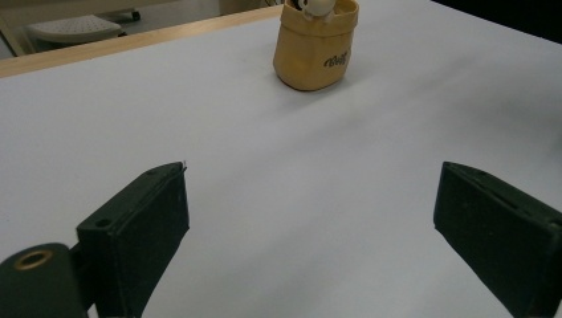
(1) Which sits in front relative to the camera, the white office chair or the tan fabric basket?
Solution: The tan fabric basket
